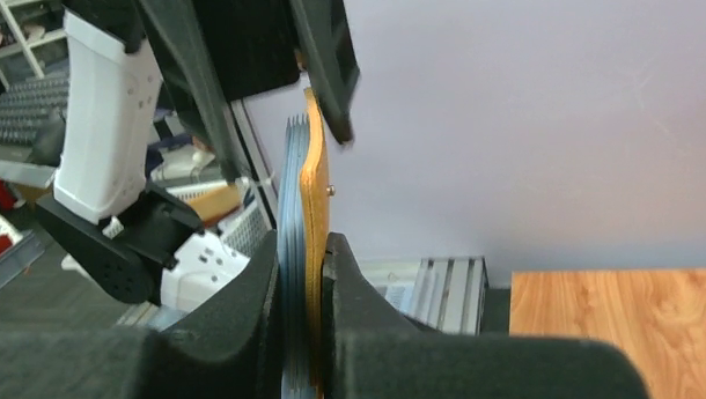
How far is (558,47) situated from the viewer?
560mm

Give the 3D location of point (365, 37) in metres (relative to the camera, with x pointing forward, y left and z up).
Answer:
(0.611, -0.015, 0.201)

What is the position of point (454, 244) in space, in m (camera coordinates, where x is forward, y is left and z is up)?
(0.732, -0.146, -0.065)

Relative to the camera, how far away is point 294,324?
0.121 m

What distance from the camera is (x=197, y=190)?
959 millimetres

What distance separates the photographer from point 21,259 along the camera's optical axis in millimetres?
3195

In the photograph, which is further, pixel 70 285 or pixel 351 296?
pixel 70 285

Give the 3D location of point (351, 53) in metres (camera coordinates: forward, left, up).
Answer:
(0.190, 0.001, 0.056)

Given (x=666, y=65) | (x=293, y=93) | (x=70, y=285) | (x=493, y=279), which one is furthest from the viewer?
(x=70, y=285)

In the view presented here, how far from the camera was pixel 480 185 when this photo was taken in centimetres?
67.2

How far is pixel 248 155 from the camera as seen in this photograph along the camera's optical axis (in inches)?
28.30

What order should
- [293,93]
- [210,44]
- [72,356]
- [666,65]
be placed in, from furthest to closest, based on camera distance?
[293,93], [666,65], [210,44], [72,356]

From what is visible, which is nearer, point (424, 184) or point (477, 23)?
point (477, 23)

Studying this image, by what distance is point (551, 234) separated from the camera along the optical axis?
67.7 centimetres

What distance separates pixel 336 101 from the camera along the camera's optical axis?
176 mm

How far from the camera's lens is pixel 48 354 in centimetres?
3.2

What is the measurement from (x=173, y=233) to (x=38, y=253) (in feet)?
11.649

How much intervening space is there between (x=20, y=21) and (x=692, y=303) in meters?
4.459

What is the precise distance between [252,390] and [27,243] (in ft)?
12.745

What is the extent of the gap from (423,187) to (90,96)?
0.455m

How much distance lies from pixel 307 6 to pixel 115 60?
0.661 ft

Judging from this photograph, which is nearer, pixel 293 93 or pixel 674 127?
pixel 674 127

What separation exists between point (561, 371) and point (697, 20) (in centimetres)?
61.5
